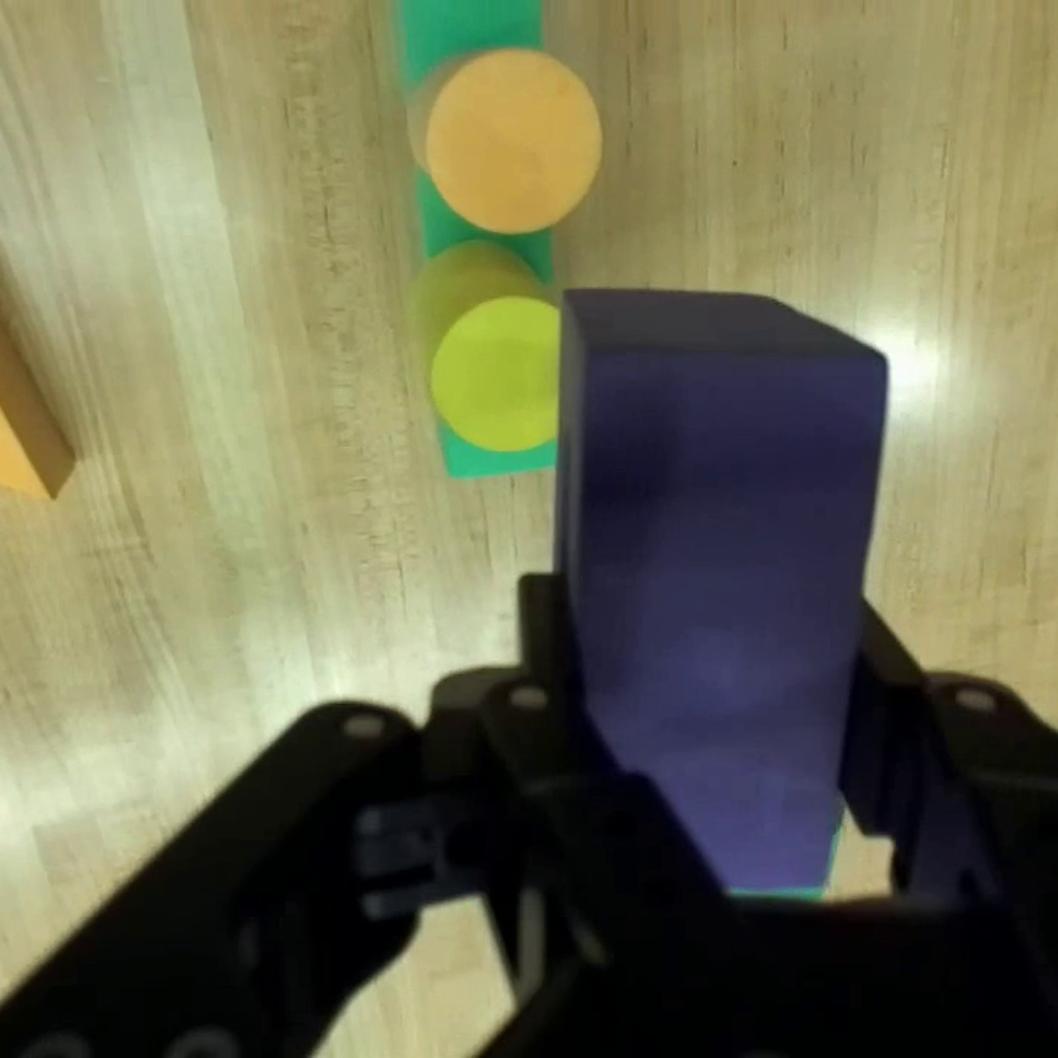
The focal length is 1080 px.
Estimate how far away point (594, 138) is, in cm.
23.2
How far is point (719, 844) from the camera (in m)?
0.151
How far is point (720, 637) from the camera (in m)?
0.144
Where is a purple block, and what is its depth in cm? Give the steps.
Location: (722, 394)
Endpoints: (569, 584), (861, 597)
Span in the image = √((861 − 569)² + (597 − 584)²) = 292 px
Physical span ≈ 3.9 cm
Distance = focal length × physical span / span in the image = 1080 × 3.9 / 292 = 14.4 cm
